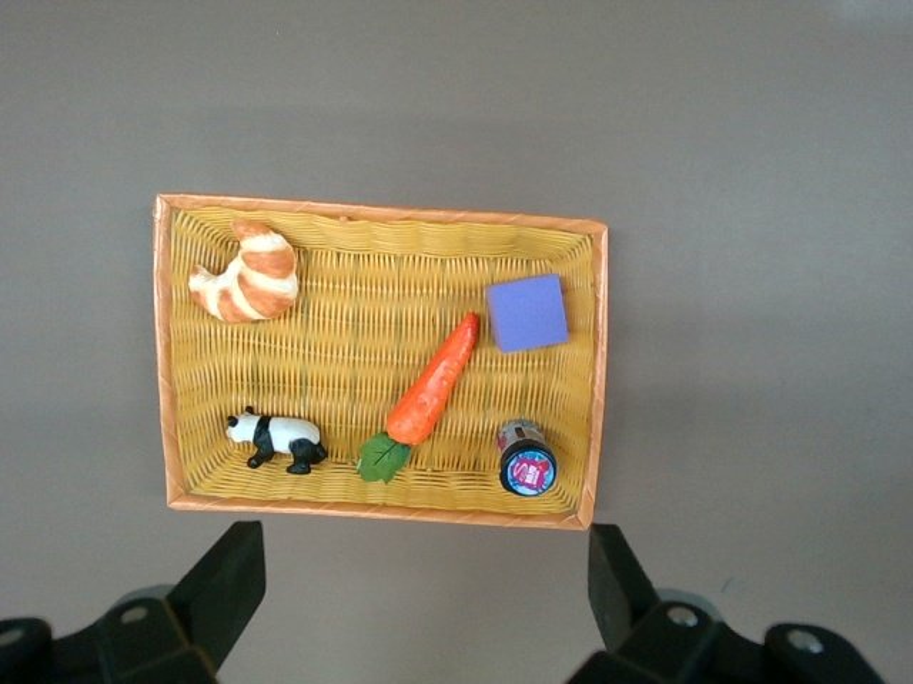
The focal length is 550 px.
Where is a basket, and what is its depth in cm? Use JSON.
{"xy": [391, 277], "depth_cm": 54.2}
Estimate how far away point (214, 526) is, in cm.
57.7
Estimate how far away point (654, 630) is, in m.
0.101
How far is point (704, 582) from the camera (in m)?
0.598
